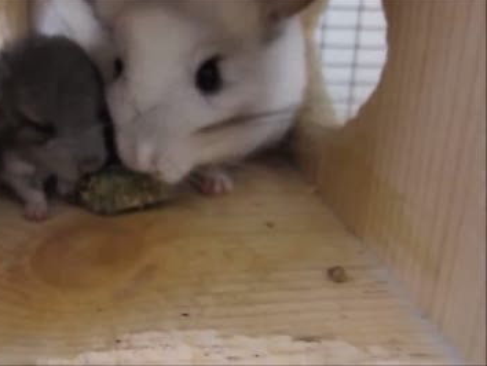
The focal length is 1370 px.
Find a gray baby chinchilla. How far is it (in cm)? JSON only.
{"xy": [44, 117], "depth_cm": 48.6}
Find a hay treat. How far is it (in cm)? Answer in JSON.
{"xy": [121, 191], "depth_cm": 49.0}
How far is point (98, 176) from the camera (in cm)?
49.7
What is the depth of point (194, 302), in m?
0.425
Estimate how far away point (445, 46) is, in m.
0.409
